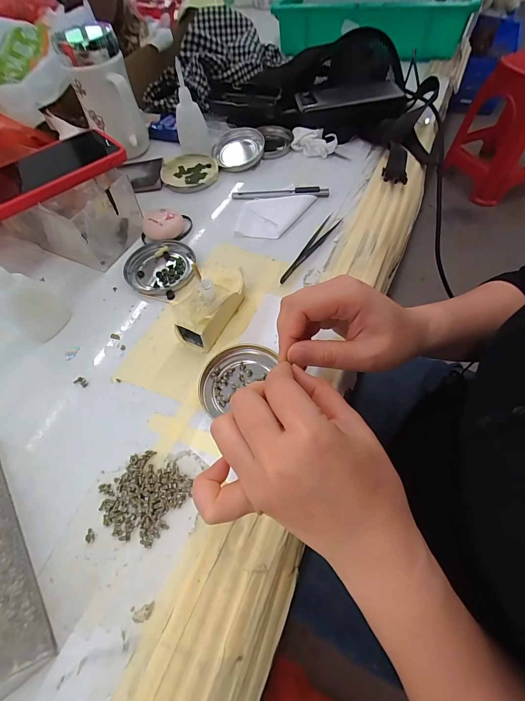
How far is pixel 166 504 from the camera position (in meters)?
0.241

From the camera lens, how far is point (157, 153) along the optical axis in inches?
21.05

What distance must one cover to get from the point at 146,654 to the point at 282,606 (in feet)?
0.288

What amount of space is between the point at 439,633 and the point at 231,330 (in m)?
0.257

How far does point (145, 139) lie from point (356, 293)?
45.4cm

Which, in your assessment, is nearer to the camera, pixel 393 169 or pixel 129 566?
pixel 129 566

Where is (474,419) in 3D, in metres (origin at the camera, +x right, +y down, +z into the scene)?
(0.150, 0.049, 0.230)

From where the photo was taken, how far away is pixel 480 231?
1.630m

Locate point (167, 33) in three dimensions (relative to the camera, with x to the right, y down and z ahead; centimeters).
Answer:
(-16.3, -54.3, 55.4)

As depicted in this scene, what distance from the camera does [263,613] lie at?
0.207 metres

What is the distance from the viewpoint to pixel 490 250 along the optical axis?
5.532 feet

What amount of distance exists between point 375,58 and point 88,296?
569mm

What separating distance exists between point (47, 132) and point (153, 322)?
0.339 metres

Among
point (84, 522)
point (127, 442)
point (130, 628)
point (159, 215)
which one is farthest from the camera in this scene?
point (159, 215)

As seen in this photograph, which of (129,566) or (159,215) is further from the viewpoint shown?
(159,215)

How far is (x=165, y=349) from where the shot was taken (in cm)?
31.7

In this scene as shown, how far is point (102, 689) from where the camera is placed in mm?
194

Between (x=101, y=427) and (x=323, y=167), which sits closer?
(x=101, y=427)

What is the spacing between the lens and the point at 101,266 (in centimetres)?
37.3

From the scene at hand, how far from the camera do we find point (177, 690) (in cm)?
18.7

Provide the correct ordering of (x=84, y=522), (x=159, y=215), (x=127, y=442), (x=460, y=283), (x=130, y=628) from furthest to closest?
(x=460, y=283) → (x=159, y=215) → (x=127, y=442) → (x=84, y=522) → (x=130, y=628)

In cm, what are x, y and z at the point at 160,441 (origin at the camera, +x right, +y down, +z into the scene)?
(-8.4, 7.6, 26.9)

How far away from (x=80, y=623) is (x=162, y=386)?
0.170m
